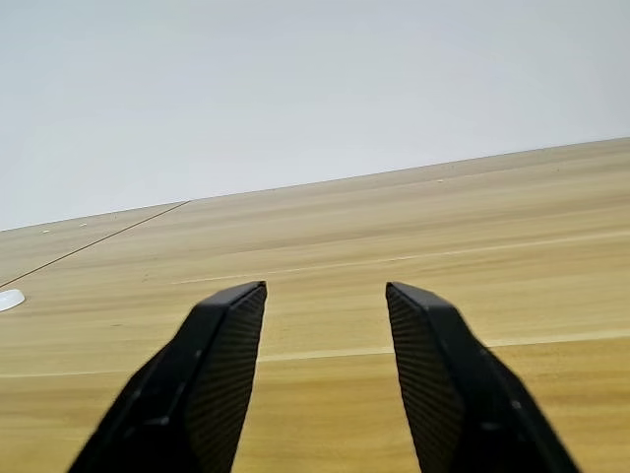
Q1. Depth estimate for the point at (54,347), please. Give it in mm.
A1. The depth is 234 mm.

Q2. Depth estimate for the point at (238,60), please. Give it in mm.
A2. The depth is 563 mm.

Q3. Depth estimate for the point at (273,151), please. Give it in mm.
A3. The depth is 626 mm.

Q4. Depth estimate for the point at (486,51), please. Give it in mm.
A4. The depth is 527 mm.

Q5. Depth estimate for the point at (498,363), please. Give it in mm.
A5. The depth is 62 mm.

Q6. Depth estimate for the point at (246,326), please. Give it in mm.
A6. The depth is 84 mm.

